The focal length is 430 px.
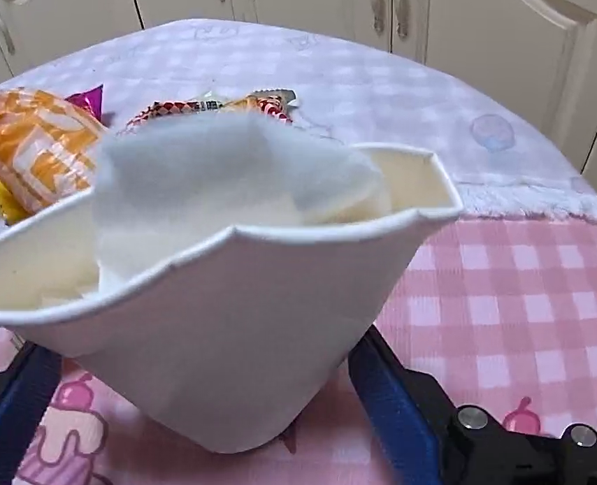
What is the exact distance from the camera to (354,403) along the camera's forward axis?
5.15 inches

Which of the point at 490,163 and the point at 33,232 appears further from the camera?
the point at 490,163

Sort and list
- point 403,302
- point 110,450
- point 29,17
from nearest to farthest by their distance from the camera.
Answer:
point 110,450
point 403,302
point 29,17

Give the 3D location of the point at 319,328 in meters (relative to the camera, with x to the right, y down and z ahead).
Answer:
(0.004, 0.017, 0.086)

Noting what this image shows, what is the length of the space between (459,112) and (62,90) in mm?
277

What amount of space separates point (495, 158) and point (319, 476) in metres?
0.17

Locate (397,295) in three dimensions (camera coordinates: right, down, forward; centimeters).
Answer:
(3.7, 1.9, 15.6)

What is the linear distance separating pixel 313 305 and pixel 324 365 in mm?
30

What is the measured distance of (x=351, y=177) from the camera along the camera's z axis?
0.07 meters

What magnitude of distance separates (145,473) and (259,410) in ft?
0.16

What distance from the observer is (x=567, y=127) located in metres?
0.60

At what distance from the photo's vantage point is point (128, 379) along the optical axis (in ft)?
0.27

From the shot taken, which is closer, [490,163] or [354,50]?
[490,163]

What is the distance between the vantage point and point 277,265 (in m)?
0.07

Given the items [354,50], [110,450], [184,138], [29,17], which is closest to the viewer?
[184,138]

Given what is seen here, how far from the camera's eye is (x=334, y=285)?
2.98 inches

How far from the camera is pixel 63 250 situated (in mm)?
80

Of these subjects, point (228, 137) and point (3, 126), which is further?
point (3, 126)

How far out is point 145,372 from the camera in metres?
0.08

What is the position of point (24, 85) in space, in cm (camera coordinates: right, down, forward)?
(-22.6, -13.4, 29.3)

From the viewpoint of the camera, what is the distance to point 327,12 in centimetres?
75.5

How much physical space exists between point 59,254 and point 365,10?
0.78m

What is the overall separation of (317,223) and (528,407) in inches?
4.38
